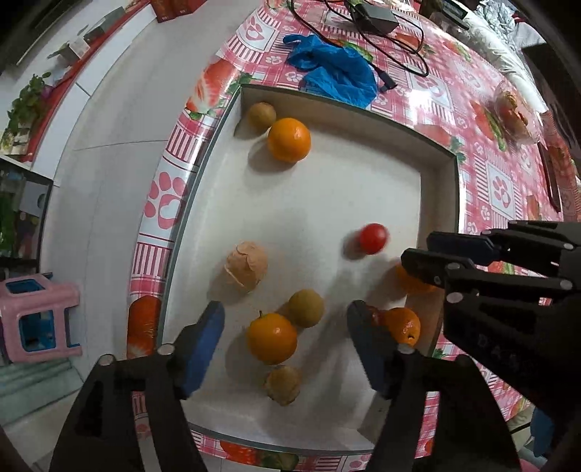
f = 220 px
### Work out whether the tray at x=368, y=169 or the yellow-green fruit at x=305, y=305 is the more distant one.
The tray.

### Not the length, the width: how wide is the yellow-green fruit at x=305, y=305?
About 2.5 centimetres.

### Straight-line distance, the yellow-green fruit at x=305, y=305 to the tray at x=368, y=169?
About 12.7 centimetres.

